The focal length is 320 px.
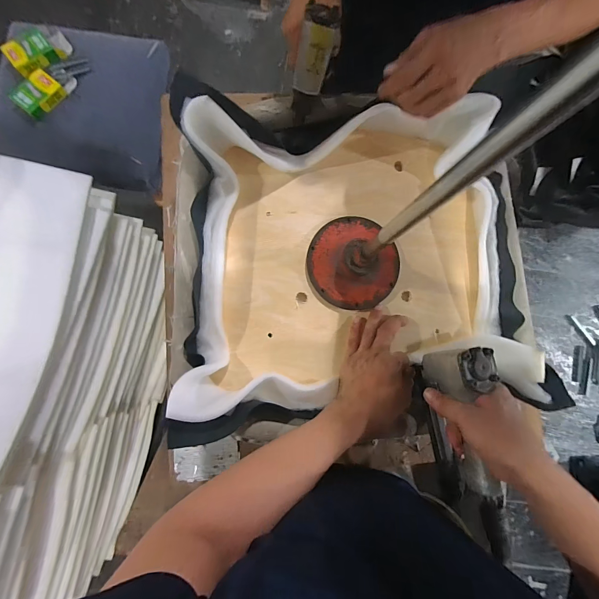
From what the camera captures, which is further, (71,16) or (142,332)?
(71,16)

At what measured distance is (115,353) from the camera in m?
0.89

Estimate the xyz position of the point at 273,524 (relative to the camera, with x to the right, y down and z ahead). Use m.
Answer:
(-0.025, 0.214, 0.309)

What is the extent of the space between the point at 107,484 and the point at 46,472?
404 mm

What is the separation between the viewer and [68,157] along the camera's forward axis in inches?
35.57

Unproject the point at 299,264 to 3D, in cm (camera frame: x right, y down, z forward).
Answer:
(0.0, -5.6, 51.1)

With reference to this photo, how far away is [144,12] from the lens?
162.4 centimetres

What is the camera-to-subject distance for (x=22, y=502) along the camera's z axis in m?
0.60

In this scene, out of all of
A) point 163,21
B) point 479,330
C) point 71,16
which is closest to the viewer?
point 479,330

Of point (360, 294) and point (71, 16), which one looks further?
point (71, 16)

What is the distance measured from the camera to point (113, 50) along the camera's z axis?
885 mm

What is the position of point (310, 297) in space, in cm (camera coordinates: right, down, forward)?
(1.7, -0.4, 50.5)

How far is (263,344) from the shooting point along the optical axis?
0.49 meters

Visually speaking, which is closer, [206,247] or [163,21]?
[206,247]

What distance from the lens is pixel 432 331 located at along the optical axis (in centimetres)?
52.1

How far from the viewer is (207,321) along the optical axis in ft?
1.53

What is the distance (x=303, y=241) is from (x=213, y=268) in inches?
5.74

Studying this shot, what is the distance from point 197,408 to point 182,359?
0.09 metres

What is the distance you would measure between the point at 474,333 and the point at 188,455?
1.639ft

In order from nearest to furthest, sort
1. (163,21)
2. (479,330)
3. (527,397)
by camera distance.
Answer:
(527,397)
(479,330)
(163,21)

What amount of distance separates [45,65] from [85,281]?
2.145ft

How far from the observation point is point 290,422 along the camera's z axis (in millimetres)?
461

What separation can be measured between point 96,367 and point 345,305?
0.67 metres
